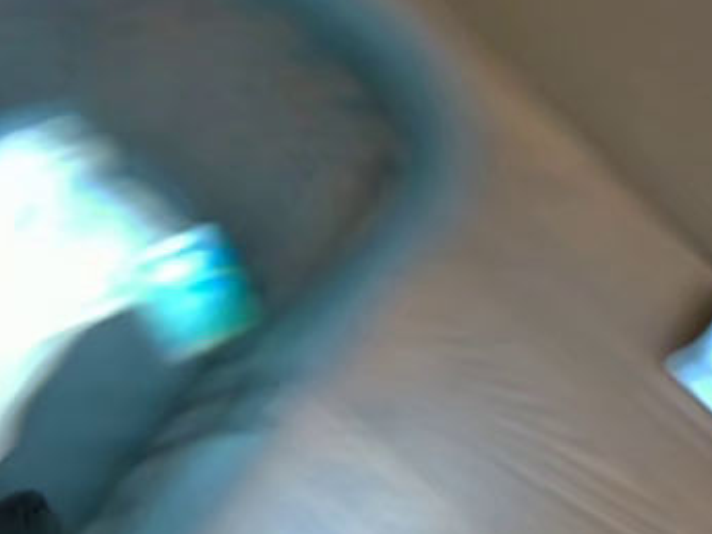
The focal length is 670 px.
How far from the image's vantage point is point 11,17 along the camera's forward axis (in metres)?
0.41

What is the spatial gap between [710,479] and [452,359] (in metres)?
0.27

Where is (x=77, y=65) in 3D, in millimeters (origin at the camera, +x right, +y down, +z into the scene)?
(-162, -118, 413)

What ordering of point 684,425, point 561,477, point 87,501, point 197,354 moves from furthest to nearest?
point 684,425
point 561,477
point 197,354
point 87,501

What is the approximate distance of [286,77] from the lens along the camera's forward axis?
318 millimetres

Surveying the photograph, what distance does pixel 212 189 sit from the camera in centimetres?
42.9

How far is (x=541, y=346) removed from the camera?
1.912ft

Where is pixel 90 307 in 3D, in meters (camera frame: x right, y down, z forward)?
(-0.167, 0.026, 0.442)

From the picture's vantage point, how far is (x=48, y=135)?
0.48 metres

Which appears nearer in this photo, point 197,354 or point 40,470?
point 40,470

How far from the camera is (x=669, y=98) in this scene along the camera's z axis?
0.59 meters

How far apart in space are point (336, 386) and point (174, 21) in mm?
288

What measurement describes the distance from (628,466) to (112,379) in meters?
0.42

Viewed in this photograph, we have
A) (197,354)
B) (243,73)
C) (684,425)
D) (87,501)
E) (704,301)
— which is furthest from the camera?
(704,301)

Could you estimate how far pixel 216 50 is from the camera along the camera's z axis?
1.098 feet

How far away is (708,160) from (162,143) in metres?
0.48

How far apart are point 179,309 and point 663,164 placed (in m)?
0.48

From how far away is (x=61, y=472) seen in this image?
420 mm

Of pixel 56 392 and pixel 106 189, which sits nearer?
pixel 56 392

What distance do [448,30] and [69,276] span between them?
17.31 inches

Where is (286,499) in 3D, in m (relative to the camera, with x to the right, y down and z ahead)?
(-0.049, 0.167, 0.480)

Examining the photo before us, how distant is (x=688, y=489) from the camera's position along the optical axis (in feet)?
1.88

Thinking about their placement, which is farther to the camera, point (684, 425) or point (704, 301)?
point (704, 301)
